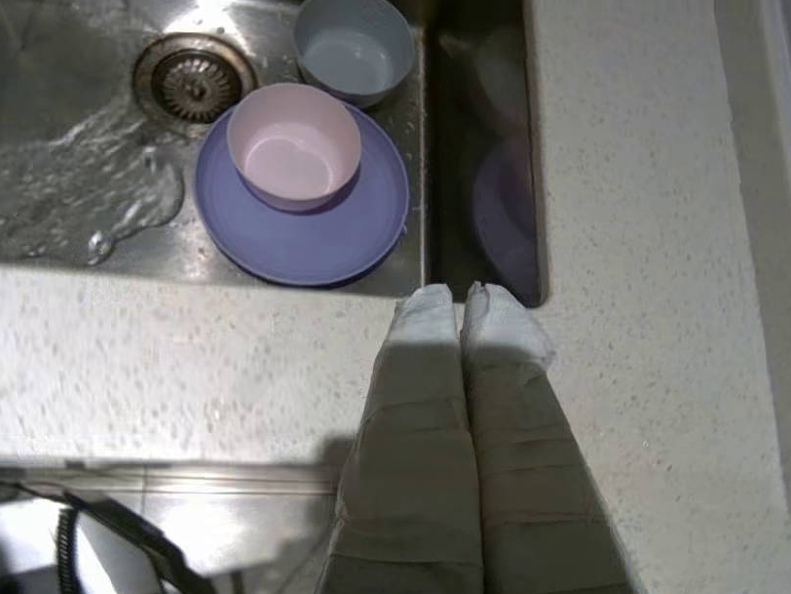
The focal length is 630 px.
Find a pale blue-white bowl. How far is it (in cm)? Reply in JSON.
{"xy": [353, 45], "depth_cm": 65.4}
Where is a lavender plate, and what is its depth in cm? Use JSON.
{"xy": [313, 235], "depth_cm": 58.4}
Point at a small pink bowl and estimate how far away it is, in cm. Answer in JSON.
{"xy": [294, 158], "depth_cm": 59.9}
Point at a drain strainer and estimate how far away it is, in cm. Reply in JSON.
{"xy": [194, 78], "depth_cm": 62.0}
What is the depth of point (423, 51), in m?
0.672
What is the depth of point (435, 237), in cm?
62.4
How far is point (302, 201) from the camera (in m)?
0.558
